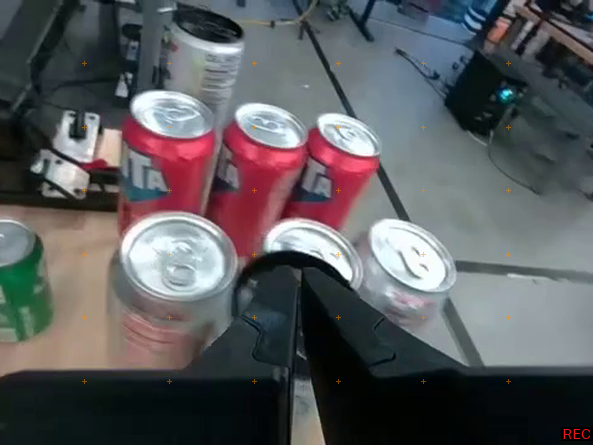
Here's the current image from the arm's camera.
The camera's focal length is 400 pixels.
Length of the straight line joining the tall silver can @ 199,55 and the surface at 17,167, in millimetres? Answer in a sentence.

It's about 307 mm.

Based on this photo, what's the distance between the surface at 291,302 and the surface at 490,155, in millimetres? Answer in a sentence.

They're about 3232 mm apart.

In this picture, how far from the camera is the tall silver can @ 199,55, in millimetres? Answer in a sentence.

It's 288 mm away.

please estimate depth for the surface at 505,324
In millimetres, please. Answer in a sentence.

Its depth is about 1827 mm.

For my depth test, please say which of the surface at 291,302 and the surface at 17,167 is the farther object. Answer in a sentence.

The surface at 17,167 is deeper.

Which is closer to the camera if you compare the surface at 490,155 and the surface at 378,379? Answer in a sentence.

The surface at 378,379 is the nearer one.

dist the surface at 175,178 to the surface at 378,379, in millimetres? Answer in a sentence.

My estimate is 233 mm.

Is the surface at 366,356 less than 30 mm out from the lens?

No.

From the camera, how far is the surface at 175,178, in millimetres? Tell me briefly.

Close to 265 mm.

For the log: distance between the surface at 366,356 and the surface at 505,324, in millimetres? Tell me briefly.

Around 2028 mm.

